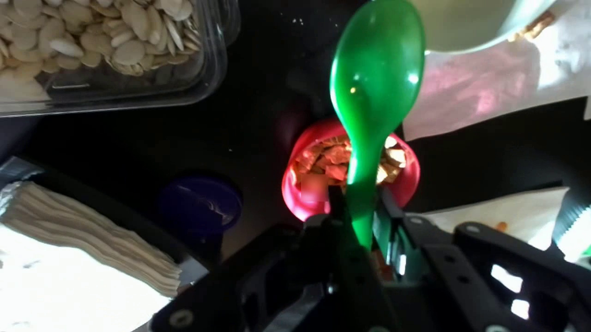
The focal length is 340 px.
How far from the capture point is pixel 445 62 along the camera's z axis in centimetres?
27.0

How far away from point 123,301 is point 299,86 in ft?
0.904

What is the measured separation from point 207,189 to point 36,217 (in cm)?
14.2

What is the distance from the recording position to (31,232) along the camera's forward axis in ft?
0.870

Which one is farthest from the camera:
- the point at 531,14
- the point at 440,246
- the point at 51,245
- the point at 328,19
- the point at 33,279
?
the point at 33,279

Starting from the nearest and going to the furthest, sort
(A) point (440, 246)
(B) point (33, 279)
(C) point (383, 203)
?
(A) point (440, 246), (C) point (383, 203), (B) point (33, 279)

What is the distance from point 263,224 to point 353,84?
0.289 metres

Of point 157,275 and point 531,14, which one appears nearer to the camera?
point 531,14

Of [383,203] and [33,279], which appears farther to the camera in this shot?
[33,279]

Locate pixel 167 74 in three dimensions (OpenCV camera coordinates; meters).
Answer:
(-0.081, -0.059, 0.211)

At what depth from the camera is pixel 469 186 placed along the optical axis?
1.214ft

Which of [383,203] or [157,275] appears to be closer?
[383,203]

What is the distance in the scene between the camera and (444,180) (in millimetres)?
361

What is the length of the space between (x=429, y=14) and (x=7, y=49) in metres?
0.257

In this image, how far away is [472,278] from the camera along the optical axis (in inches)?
3.52

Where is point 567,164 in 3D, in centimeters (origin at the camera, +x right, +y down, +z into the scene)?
(28.2, -0.4, 35.4)

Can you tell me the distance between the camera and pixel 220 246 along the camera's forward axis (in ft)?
1.352

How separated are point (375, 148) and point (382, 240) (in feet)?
0.143

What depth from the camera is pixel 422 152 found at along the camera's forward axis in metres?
0.334

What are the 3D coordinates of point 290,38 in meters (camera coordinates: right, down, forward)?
(-0.005, -0.098, 0.255)

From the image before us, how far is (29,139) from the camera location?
10.78 inches

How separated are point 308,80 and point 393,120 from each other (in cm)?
15.4

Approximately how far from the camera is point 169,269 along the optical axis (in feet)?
1.178
